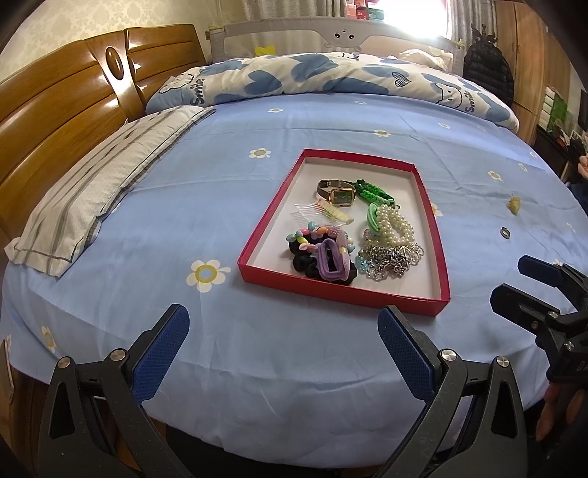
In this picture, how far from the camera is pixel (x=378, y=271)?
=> 22.7 cm.
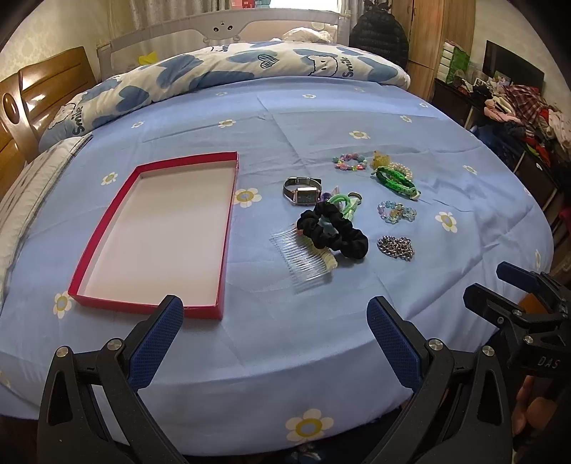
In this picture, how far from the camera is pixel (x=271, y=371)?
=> 16.6 cm.
